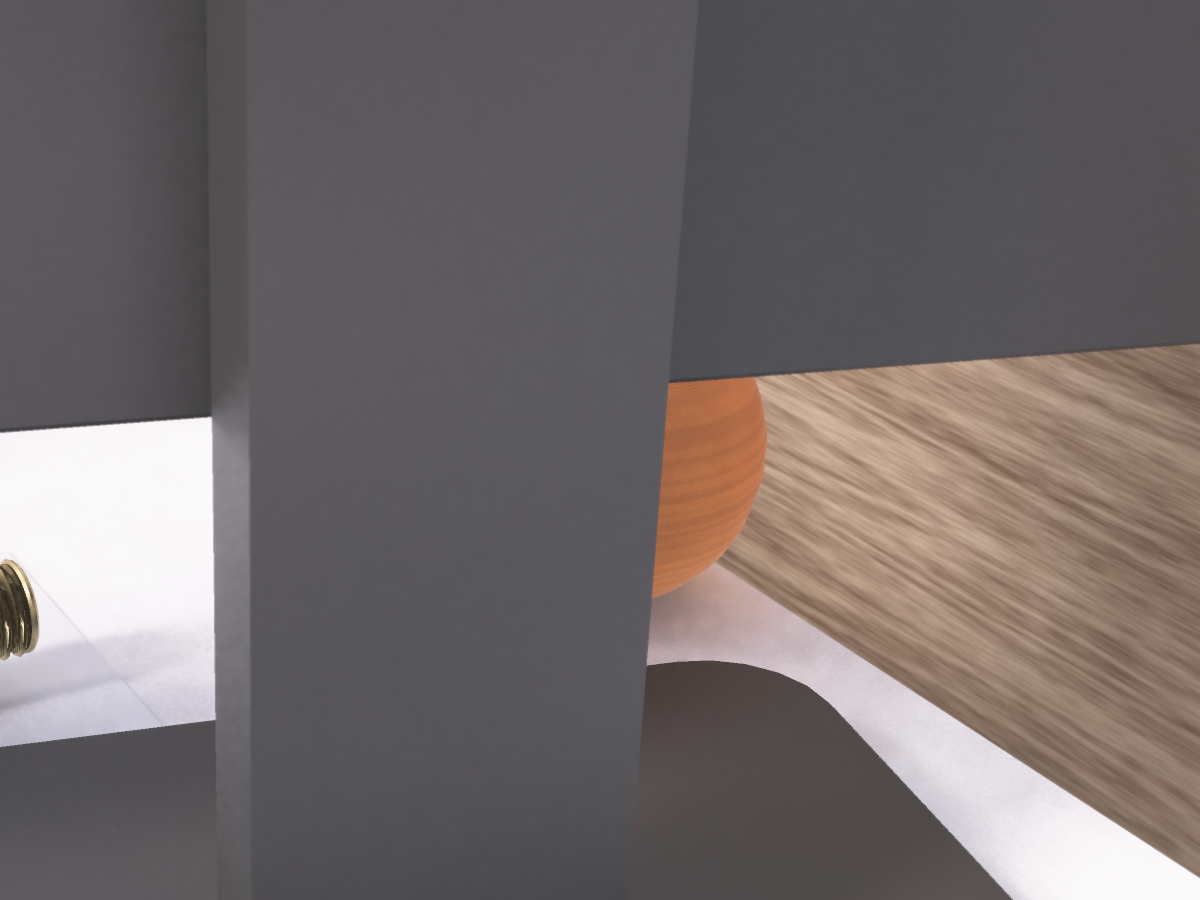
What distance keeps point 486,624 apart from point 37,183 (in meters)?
0.080

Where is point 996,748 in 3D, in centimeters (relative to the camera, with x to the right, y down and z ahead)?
(8.2, 6.2, 41.9)

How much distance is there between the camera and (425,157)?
24.1cm

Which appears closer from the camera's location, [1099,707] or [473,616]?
[473,616]

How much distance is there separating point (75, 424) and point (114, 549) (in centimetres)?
22.0

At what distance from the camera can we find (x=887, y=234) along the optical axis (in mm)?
299

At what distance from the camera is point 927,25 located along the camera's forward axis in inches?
11.35

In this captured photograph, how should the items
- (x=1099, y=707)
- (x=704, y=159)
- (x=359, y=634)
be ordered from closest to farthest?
(x=359, y=634) → (x=704, y=159) → (x=1099, y=707)

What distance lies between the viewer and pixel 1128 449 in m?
0.700

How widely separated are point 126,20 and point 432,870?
0.120 meters

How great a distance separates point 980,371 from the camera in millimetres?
755

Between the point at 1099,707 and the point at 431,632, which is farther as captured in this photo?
the point at 1099,707

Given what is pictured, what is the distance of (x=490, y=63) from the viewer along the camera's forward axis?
0.240 meters

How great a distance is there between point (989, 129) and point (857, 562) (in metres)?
0.546

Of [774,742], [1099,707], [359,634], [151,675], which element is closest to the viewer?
[359,634]

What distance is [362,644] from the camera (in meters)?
0.263

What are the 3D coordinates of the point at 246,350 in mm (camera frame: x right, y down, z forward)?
(-42, -12, 244)

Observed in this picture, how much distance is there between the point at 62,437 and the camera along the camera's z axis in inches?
21.32

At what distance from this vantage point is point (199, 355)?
268mm

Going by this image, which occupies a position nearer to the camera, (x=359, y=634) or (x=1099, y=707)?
(x=359, y=634)

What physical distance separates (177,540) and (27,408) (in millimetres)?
227

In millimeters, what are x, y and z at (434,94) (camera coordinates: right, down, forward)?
(-19, -42, 239)

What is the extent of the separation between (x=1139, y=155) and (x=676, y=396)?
143 millimetres
